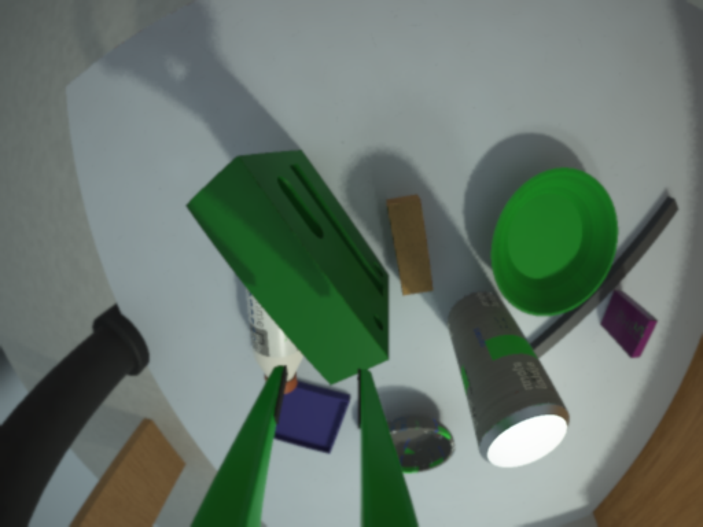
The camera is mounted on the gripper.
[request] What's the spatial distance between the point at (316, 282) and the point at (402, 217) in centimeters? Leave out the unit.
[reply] 9.2
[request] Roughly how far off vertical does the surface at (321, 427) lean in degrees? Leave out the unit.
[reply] 90
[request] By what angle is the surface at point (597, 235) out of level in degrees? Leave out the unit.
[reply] 51
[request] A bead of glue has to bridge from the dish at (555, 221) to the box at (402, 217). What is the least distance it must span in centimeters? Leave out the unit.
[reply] 4.4
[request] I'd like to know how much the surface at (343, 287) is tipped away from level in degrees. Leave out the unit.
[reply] 89
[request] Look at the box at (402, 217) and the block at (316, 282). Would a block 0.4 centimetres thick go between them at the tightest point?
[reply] yep
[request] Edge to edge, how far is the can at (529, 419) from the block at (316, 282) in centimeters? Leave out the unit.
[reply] 5.9
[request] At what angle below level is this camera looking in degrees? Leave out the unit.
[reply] 68
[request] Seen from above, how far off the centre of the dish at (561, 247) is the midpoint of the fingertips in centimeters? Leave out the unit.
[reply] 15.7
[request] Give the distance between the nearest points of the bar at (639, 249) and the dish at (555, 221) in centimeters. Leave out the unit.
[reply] 2.5
